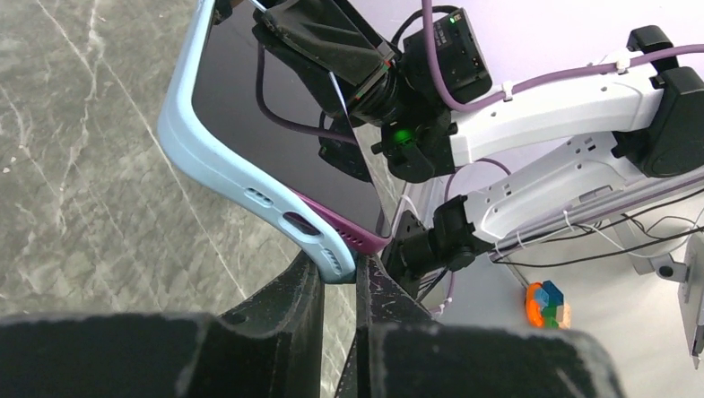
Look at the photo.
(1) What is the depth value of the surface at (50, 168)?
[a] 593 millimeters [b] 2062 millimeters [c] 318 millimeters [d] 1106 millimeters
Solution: c
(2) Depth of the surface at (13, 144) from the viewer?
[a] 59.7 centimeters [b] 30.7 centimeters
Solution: b
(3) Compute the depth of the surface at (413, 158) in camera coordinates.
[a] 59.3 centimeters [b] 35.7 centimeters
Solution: b
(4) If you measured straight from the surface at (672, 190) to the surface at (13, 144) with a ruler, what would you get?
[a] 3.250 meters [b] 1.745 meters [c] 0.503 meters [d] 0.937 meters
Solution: d
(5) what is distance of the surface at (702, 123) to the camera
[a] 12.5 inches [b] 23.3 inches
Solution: a
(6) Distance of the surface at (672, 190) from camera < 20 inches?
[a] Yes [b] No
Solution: b
